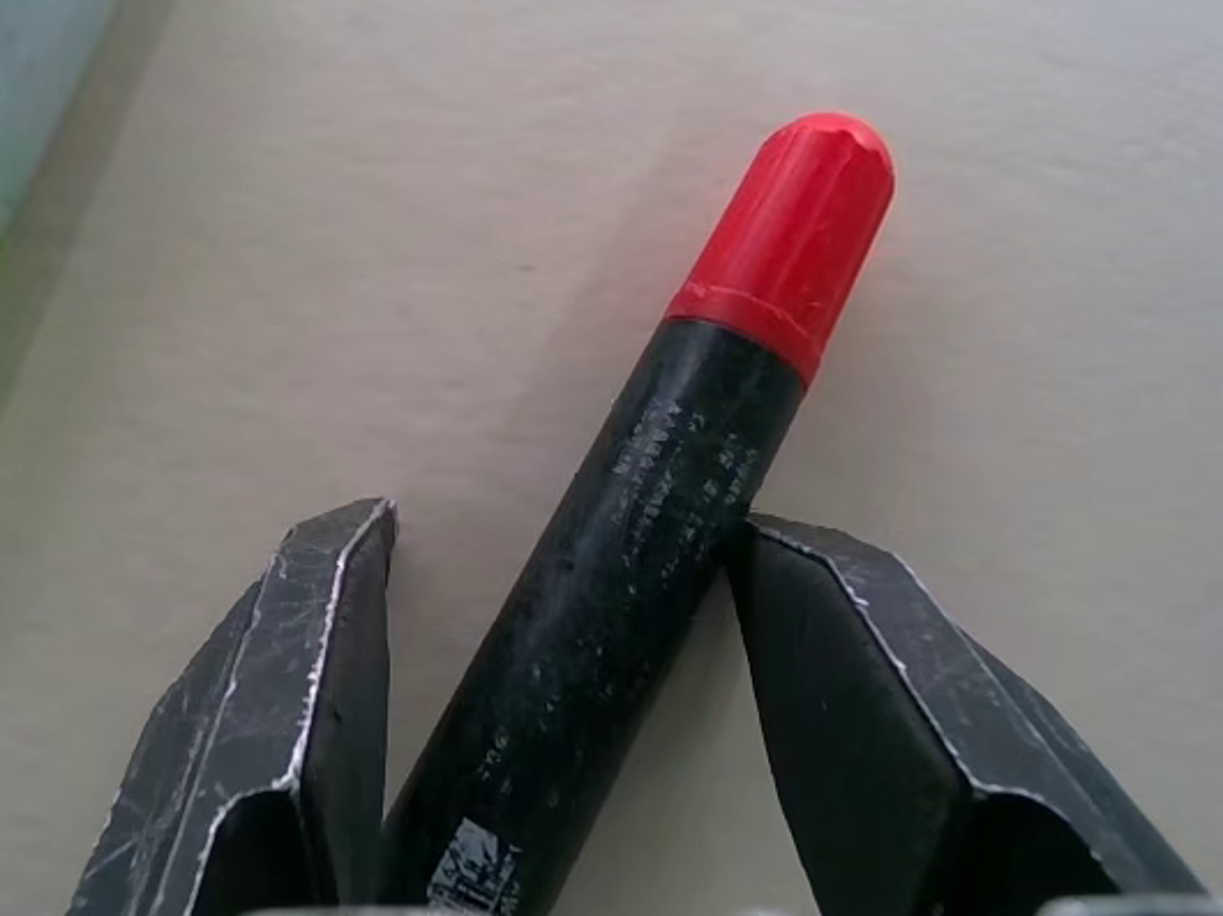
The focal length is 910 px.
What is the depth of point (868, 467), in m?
0.111
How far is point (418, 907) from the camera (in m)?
0.079
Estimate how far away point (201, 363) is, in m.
0.107
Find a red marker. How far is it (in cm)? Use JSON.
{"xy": [504, 794], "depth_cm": 8.4}
